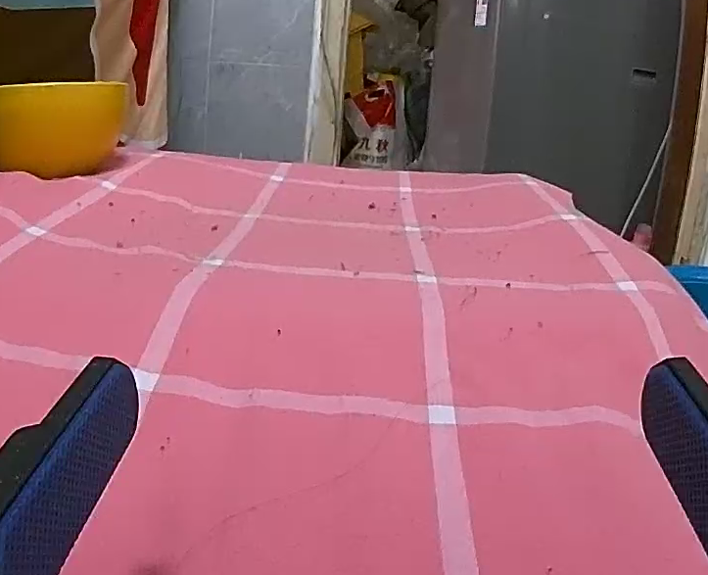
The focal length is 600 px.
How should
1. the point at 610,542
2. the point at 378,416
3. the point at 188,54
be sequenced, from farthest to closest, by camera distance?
the point at 188,54, the point at 378,416, the point at 610,542

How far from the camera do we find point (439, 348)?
23.9 centimetres

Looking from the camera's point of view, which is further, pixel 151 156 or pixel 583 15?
pixel 583 15

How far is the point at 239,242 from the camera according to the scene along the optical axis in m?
0.34

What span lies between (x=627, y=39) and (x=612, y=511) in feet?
4.44

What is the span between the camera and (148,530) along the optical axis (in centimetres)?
14.7

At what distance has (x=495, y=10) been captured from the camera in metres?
1.18

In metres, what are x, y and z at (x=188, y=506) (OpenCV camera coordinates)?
(-0.046, 0.063, 0.158)

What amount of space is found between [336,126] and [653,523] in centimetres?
84.7

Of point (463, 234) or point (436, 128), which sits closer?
point (463, 234)

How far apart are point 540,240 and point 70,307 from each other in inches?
10.50

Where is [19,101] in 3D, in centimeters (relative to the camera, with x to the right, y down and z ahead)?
(-23.1, -11.8, 35.0)

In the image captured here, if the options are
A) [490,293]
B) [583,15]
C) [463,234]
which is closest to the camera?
[490,293]

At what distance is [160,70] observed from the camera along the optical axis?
0.69 m

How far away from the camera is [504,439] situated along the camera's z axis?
0.636 feet

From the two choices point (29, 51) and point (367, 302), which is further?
point (29, 51)

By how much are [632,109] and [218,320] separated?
4.370 feet

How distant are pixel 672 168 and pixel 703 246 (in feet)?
0.56

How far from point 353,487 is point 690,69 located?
1.12 m

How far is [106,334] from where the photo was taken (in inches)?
8.88

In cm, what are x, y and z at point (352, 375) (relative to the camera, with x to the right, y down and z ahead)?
(-0.1, 3.3, 22.0)

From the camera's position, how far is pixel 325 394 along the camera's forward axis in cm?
21.0

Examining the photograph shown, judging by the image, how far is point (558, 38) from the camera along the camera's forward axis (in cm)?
120.0
